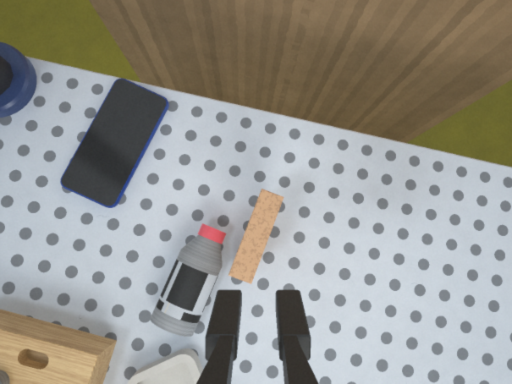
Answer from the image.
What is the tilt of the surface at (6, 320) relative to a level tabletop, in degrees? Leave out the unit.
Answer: 90
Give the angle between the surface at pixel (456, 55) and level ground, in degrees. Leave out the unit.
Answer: 90
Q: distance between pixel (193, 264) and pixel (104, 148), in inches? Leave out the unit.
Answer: 7
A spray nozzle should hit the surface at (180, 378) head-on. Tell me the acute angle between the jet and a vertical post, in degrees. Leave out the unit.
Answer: 0
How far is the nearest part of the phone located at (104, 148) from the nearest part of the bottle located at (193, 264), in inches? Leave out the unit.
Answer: 4
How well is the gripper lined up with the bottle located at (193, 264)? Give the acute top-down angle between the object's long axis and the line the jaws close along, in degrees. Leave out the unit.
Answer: 68
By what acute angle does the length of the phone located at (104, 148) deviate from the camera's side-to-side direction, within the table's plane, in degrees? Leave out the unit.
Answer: 65
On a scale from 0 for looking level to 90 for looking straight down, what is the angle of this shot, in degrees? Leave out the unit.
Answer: 83
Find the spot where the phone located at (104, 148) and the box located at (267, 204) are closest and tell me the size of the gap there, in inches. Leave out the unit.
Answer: 6
